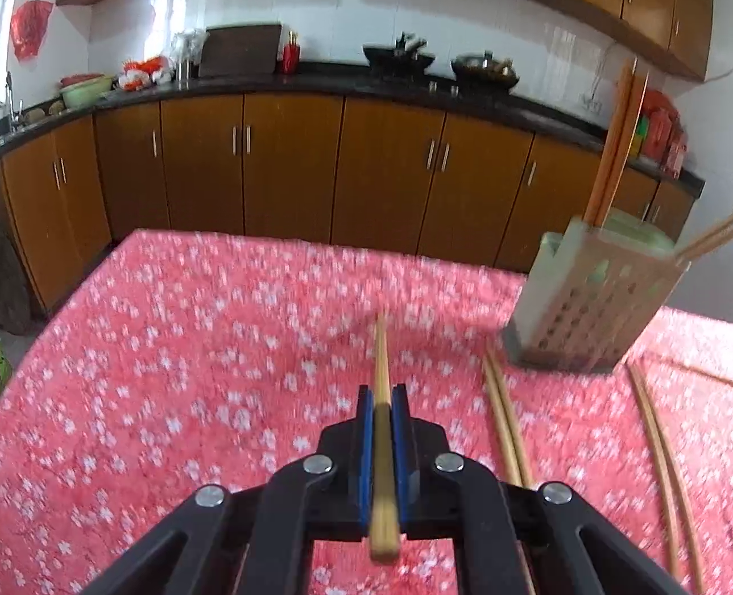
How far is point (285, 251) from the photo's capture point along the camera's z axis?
0.39 meters

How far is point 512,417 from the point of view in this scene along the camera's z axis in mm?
240

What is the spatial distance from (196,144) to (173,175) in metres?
0.18

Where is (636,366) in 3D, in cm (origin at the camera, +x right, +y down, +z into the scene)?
(30.6, 7.6, 30.6)

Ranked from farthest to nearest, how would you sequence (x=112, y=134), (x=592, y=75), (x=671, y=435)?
(x=592, y=75) > (x=112, y=134) > (x=671, y=435)

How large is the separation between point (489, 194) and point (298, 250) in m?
1.20

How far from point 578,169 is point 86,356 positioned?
1.68 meters

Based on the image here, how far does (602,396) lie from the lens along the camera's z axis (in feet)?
0.88

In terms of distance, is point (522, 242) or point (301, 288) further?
point (522, 242)

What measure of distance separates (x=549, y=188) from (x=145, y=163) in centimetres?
176.6

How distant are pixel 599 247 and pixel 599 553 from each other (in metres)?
0.22

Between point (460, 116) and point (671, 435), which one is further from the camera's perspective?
point (460, 116)

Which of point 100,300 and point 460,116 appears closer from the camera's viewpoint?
point 100,300

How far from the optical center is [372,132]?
121.5cm

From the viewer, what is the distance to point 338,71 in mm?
1486

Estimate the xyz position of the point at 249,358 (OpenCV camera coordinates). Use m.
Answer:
(-0.092, 0.048, 0.263)

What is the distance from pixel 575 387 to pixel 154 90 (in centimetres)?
177.0

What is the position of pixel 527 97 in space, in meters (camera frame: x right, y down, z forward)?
(0.873, -1.119, 1.554)

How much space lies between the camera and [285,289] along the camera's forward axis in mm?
336

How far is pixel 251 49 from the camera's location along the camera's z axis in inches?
53.97

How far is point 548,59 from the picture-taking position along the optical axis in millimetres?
1401

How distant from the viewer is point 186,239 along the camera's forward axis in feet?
1.27

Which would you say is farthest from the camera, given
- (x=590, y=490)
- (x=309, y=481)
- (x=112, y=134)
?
(x=112, y=134)
